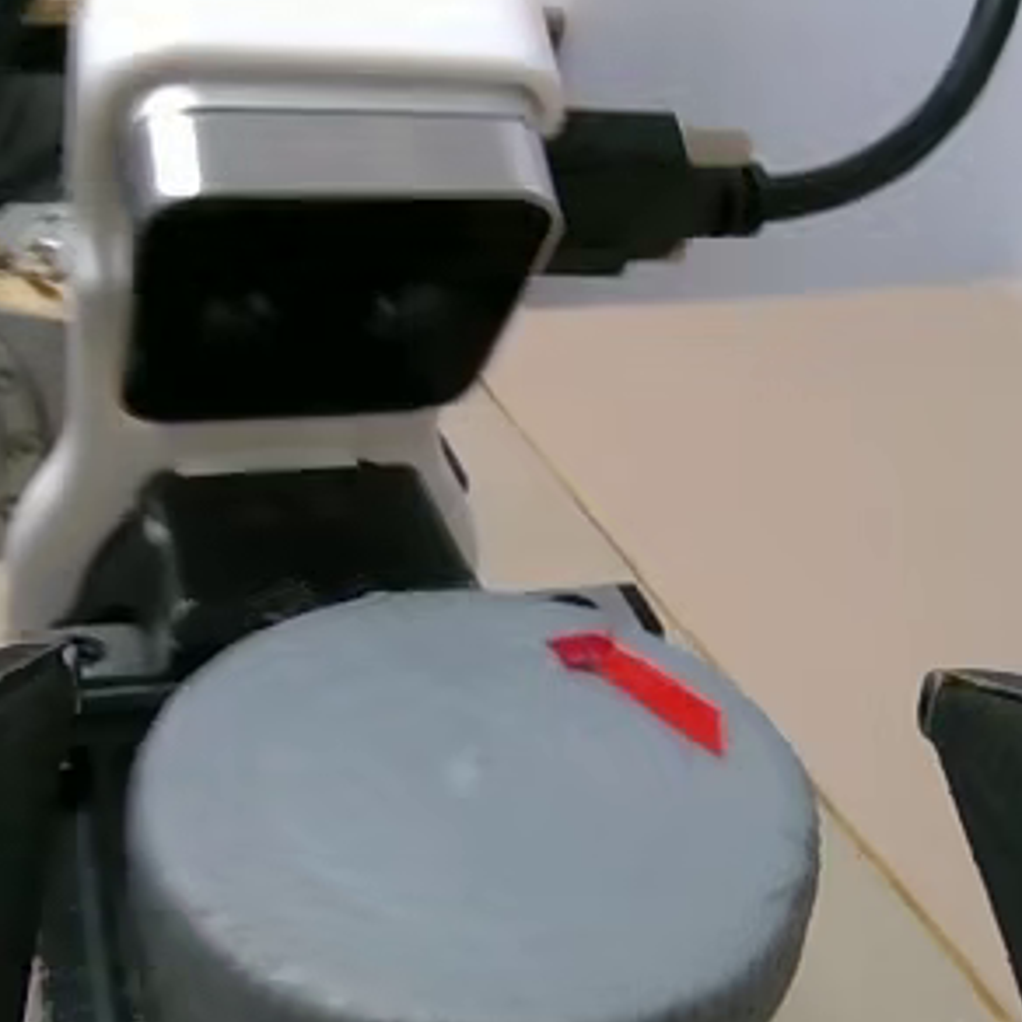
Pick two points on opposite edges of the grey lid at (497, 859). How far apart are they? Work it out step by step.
Actual size ~ 4.5 cm
Endpoints: (131, 859), (813, 859)
Size in pixels = 813 - 131 = 682 px
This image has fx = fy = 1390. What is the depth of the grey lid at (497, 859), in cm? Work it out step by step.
Depth = focal length * actual size / size in pixels = 1390 * 4.5 / 682 = 9.2 cm
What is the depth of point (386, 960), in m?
0.08
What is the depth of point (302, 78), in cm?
12.7
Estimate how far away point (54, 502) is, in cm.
16.8
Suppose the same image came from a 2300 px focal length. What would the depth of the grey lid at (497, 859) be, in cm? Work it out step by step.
Depth = focal length * actual size / size in pixels = 2300 * 4.5 / 682 = 15.2 cm
